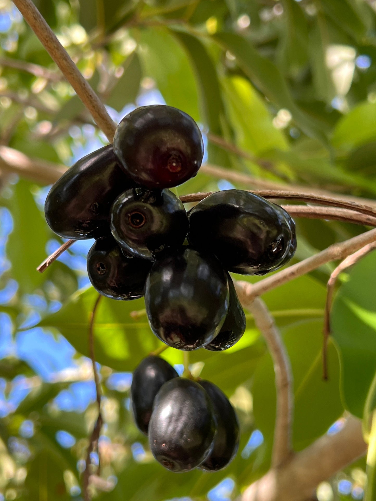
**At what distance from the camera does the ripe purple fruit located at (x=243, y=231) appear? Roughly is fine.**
Approx. 159 millimetres.

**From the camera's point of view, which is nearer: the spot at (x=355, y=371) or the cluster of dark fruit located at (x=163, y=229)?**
The cluster of dark fruit located at (x=163, y=229).

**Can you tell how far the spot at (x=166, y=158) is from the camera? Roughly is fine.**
Approx. 152 millimetres.

